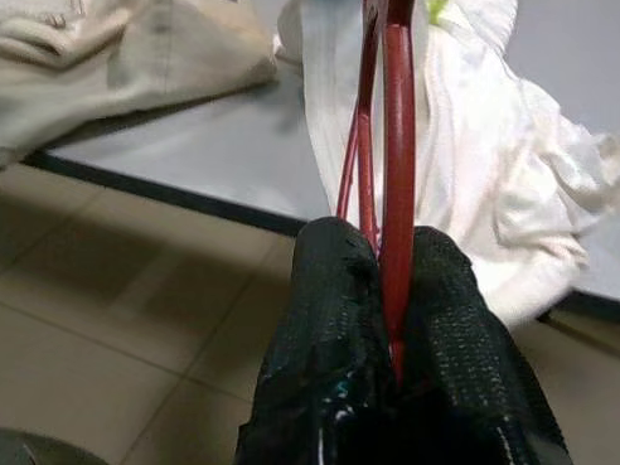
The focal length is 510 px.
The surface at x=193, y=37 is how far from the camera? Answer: around 390 millimeters
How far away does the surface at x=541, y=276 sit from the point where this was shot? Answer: around 240 millimeters
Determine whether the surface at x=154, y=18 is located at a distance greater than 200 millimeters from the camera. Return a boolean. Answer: true
